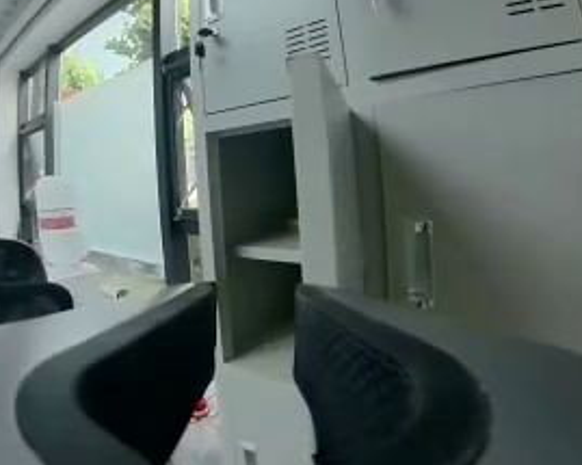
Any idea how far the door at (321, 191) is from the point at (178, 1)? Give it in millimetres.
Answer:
1936 mm
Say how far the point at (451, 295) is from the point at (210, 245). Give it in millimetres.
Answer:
378 mm
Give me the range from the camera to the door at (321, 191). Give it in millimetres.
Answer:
184 mm
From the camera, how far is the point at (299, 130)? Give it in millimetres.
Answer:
179 mm
